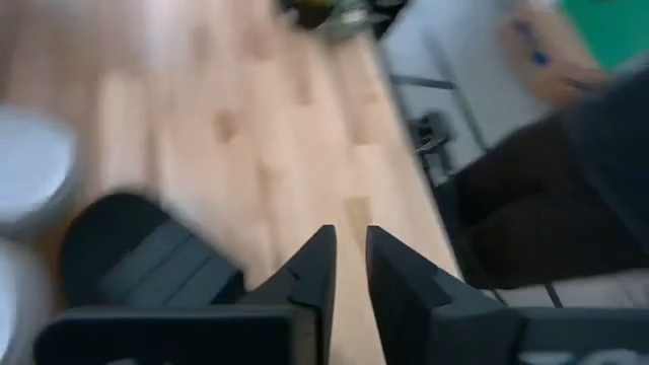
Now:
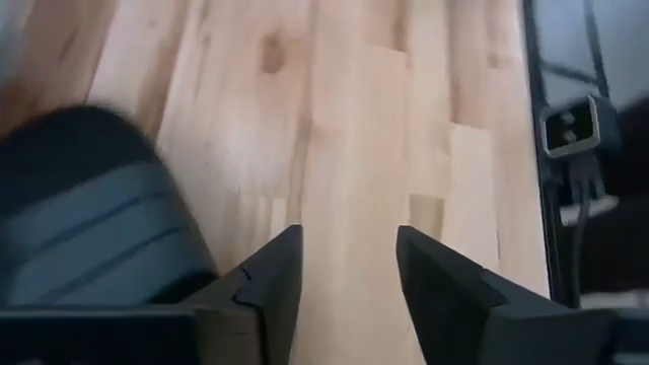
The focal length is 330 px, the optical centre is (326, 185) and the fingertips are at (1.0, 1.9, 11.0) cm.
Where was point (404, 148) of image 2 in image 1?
[328, 170]
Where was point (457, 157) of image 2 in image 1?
[363, 167]
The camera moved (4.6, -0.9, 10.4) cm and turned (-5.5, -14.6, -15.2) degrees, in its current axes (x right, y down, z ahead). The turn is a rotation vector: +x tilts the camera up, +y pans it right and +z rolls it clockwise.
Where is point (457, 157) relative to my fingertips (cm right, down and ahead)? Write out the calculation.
In image 1: (363, 167)
Lens distortion: small
With the camera's turn undone = (363, 167) rotated by (5.5, 14.6, 15.2) degrees = (461, 156)
Disparity in x = 461 − 457 = 4 px, too small to triangulate
Estimated depth ≈ 28.2 cm
Right of the camera = (x − centre x) × depth ÷ focal length = (457 − 326) × 28.2 ÷ 330 = 11.2 cm
Down from the camera = (y − centre y) × depth ÷ focal length = (157 − 185) × 28.2 ÷ 330 = -2.4 cm
From the fingertips = (right, down, depth) − fingertips = (11.2, -2.4, 28.2) − (1.0, 1.9, 11.0) = (10.2, -4.3, 17.2) cm
Is that point where the fingertips would close? no
